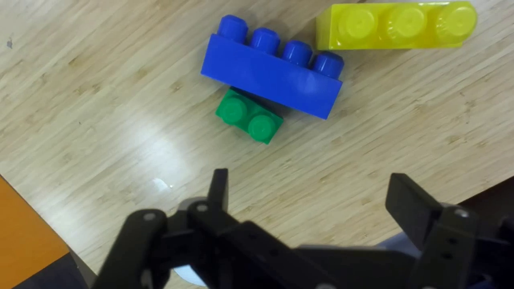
Query: Sanity check: how long is the green LEGO block at pixel (248, 115) really?
[A] 8.6 cm [B] 5.8 cm
Result: B
Query: Judging by the image, how wide do you think the green LEGO block at pixel (248, 115) is?
[A] 2.9 cm [B] 5.3 cm
Result: A
Query: Which object lies further away from the lens, the green LEGO block at pixel (248, 115) or the tall yellow brick at pixel (401, 26)?
[A] the tall yellow brick [B] the green LEGO block
Result: B
